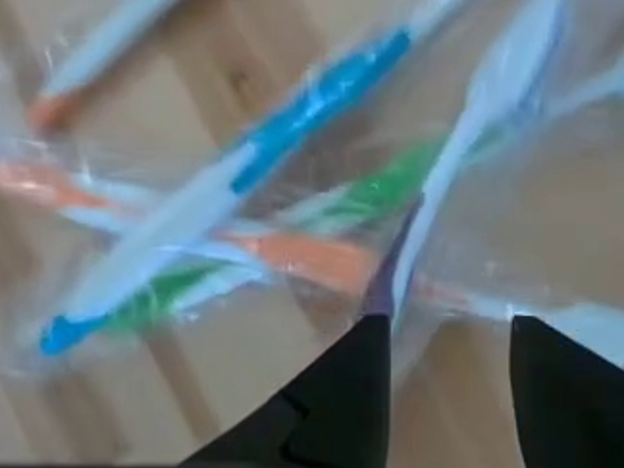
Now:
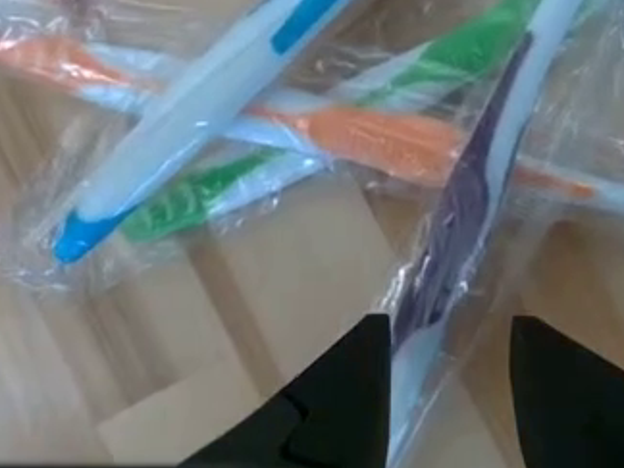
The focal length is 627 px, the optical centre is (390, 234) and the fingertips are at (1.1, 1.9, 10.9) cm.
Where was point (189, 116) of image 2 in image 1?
[166, 238]
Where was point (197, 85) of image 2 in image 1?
[173, 214]
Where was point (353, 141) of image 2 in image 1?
[292, 259]
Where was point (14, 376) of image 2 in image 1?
out of view
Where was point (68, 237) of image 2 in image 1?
[55, 334]
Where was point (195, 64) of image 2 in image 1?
[171, 198]
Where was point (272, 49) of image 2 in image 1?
[232, 189]
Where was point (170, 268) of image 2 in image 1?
[132, 357]
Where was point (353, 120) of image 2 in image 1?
[292, 243]
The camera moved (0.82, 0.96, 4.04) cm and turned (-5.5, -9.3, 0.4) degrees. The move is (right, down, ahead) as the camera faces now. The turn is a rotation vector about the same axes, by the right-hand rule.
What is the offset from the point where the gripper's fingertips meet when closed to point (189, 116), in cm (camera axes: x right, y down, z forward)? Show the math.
In image 1: (166, 238)
Lens distortion: small
Corrected for the turn = (166, 238) rotated by (5.5, 9.3, -0.4) degrees = (275, 180)
Shift in x = 275 - 189 = 86 px
Pixels from centre = 275 - 390 = -115 px
Depth = (focal length × move right - pixels from centre × move ahead) / shift = (627 × 0.82 - (-115) × 4.04) / 86 = (514.14 - (-464.6)) / 86 = 978.74 / 86 = 11.4 cm
Right of the camera = (x - centre x) × depth / focal length = (189 - 390) × 11.4 / 627 = -3.7 cm
Down from the camera = (y - centre y) × depth / focal length = (116 - 234) × 11.4 / 627 = -2.1 cm
From the fingertips = (right, down, depth) - fingertips = (-3.7, -2.1, 11.4) - (1.1, 1.9, 10.9) = (-4.8, -4.0, 0.5) cm
Between the fingers? no
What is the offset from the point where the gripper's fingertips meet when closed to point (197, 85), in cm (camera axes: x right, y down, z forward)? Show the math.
In image 1: (173, 214)
Lens distortion: small
Corrected for the turn = (173, 214) rotated by (5.5, 9.3, -0.4) degrees = (280, 156)
Shift in x = 280 - 197 = 83 px
Pixels from centre = 280 - 390 = -110 px
Depth = (focal length × move right - pixels from centre × move ahead) / shift = (627 × 0.82 - (-110) × 4.04) / 83 = (514.14 - (-444.4)) / 83 = 958.54 / 83 = 11.5 cm
Right of the camera = (x - centre x) × depth / focal length = (197 - 390) × 11.5 / 627 = -3.5 cm
Down from the camera = (y - centre y) × depth / focal length = (85 - 234) × 11.5 / 627 = -2.7 cm
From the fingertips = (right, down, depth) - fingertips = (-3.5, -2.7, 11.5) - (1.1, 1.9, 10.9) = (-4.6, -4.6, 0.6) cm
Between the fingers? no
